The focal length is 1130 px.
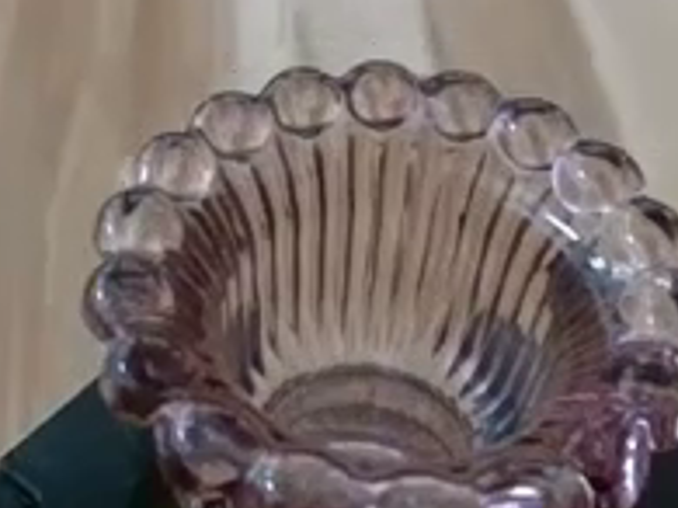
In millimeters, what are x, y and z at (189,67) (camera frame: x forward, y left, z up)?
(330, 45, 55)

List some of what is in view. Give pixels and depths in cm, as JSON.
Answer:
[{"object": "pink holder", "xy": [394, 356], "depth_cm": 9.8}]

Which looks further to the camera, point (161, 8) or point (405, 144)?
point (161, 8)

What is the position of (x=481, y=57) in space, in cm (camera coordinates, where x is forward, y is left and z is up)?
(33.1, -4.1, 5.7)

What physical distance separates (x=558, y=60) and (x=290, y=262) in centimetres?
25.1

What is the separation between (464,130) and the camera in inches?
3.44

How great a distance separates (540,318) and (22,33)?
0.291 meters

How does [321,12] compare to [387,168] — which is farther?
[321,12]

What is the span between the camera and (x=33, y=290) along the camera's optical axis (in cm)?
27.6

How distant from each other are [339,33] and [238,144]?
0.857 ft

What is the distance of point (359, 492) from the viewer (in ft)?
0.222

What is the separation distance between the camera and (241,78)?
327 millimetres

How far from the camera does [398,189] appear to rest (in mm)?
91

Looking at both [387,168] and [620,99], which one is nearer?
[387,168]

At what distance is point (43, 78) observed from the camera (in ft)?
1.081

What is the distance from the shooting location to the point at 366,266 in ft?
0.311

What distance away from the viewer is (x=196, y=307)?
0.084m
